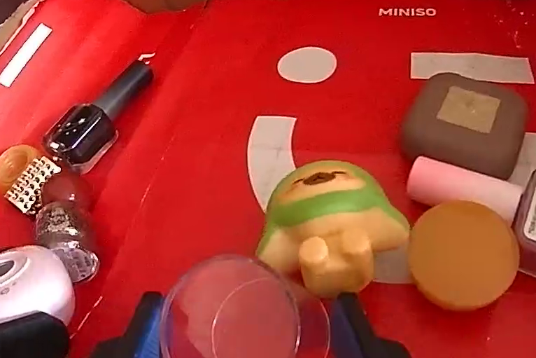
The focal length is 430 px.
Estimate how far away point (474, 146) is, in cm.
14.0
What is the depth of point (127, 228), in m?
0.19
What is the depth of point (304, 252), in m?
0.12
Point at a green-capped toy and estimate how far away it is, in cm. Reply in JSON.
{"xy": [330, 215], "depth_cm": 12.4}
